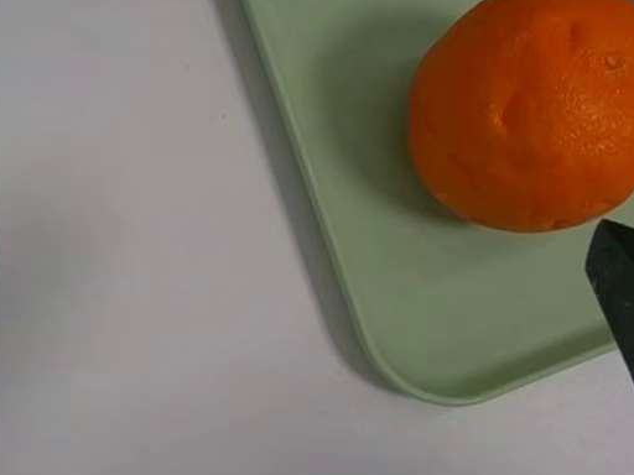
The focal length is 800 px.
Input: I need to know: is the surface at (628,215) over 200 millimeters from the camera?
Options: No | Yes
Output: Yes
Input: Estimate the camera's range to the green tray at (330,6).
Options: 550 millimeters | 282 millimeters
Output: 282 millimeters
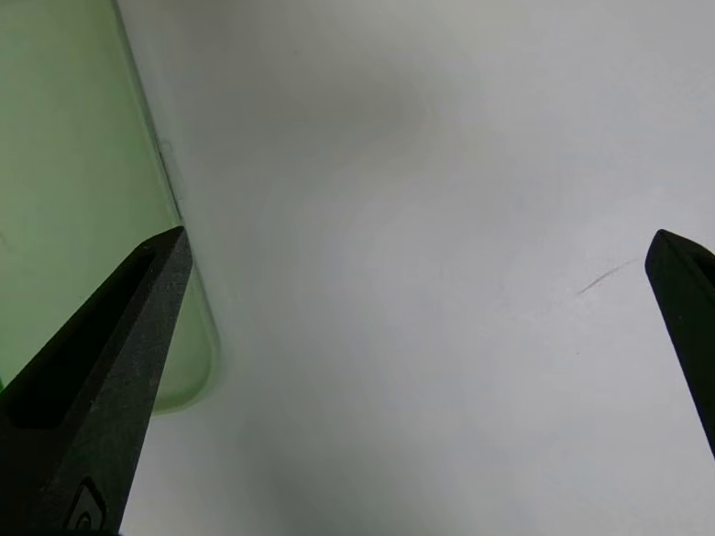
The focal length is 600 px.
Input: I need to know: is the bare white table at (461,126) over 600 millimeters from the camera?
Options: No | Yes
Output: No
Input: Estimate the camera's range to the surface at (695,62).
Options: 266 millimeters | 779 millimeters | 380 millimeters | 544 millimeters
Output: 266 millimeters
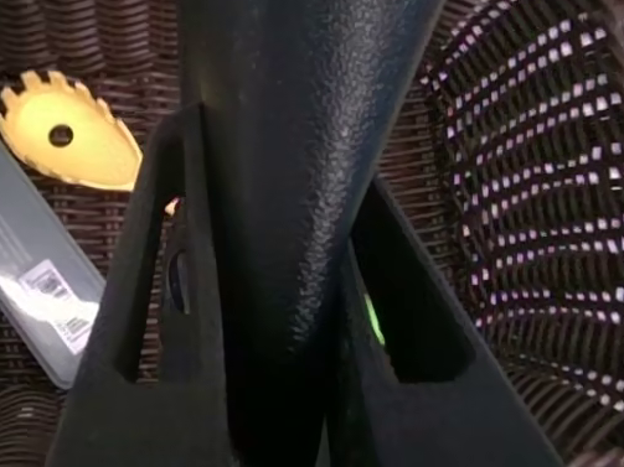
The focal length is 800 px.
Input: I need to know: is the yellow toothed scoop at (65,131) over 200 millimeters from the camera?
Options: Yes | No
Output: Yes
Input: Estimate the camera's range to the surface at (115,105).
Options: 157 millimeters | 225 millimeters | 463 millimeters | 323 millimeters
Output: 323 millimeters
